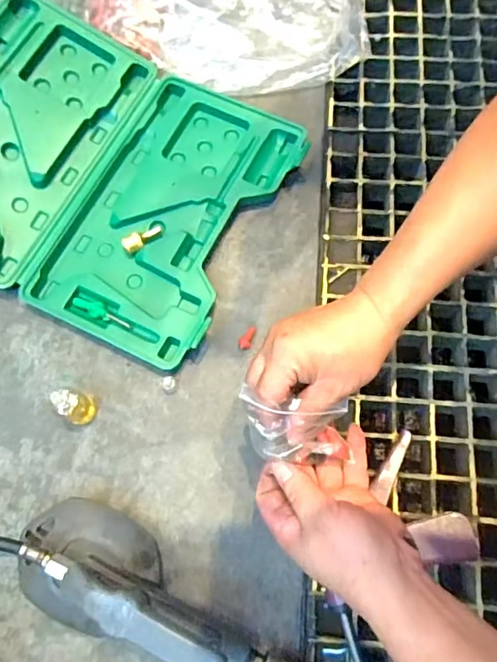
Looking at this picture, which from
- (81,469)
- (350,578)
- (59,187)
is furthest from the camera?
(59,187)

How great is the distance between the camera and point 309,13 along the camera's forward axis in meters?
0.690

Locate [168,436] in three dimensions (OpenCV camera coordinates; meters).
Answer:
(-0.081, 0.111, 0.518)

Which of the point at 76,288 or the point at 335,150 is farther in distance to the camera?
the point at 335,150

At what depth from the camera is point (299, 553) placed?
33.2cm

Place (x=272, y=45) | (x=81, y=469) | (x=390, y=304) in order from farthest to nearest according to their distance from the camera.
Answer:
(x=272, y=45) → (x=81, y=469) → (x=390, y=304)

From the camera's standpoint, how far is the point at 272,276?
0.566m

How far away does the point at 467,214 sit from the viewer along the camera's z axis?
1.053 feet

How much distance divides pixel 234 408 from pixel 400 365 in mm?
182

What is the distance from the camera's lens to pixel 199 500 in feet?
1.622

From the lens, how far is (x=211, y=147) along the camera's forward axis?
62.2 cm

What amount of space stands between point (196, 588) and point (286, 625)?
3.52 inches

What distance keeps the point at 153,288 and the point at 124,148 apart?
0.187m

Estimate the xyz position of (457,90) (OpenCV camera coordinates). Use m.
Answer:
(0.271, -0.308, 0.649)

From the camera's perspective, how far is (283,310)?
56.1 cm

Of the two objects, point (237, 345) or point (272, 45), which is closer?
point (237, 345)

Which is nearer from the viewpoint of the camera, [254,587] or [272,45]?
[254,587]

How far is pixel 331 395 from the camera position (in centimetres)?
36.3

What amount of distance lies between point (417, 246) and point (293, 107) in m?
0.396

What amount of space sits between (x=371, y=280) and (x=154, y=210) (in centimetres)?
31.2

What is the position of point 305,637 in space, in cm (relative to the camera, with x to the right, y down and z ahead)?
(5.3, 28.0, 44.5)

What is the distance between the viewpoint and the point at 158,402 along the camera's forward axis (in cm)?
52.7

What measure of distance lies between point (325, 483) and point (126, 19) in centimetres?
60.6
